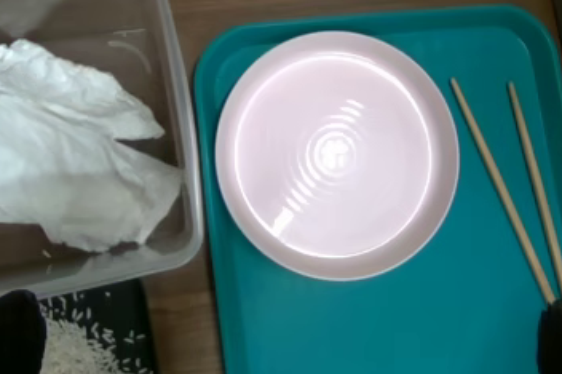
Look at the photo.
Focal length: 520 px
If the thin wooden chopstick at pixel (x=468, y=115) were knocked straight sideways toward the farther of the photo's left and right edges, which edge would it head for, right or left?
left

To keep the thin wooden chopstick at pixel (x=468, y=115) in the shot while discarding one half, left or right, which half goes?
left

